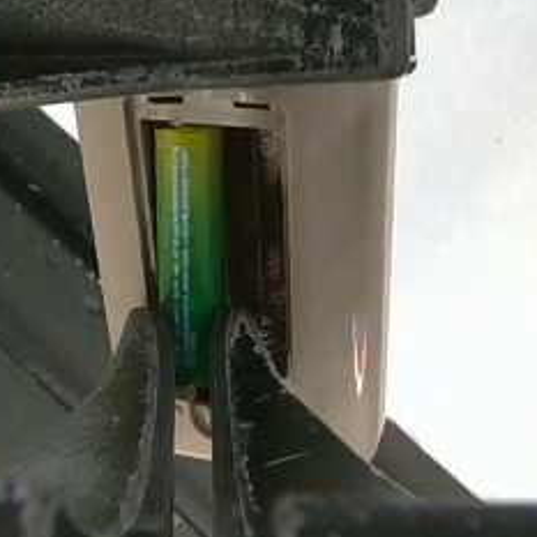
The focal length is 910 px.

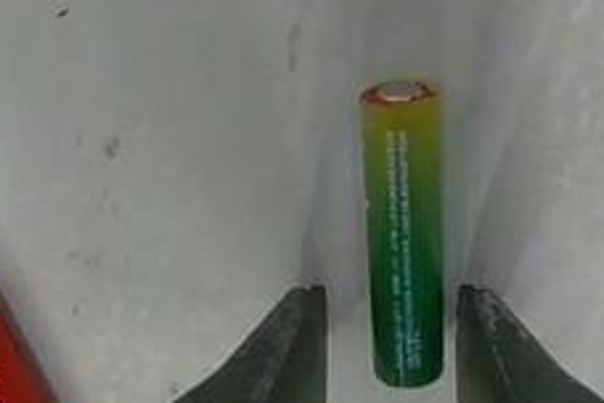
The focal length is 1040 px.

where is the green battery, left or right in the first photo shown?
Left
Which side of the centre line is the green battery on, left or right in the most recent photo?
Right
